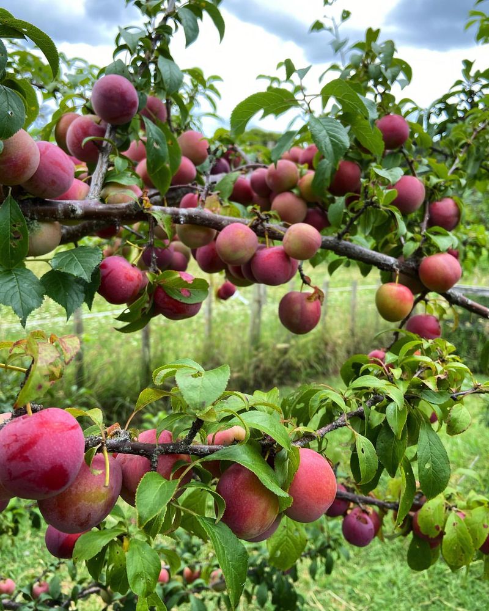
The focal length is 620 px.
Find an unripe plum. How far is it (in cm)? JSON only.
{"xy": [84, 498], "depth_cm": 33.5}
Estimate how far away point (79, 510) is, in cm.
33.6
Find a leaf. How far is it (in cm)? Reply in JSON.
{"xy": [251, 464], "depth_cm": 32.5}
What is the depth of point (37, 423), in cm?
31.1
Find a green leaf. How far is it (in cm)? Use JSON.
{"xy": [228, 556], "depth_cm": 32.1}
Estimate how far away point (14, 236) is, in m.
0.426
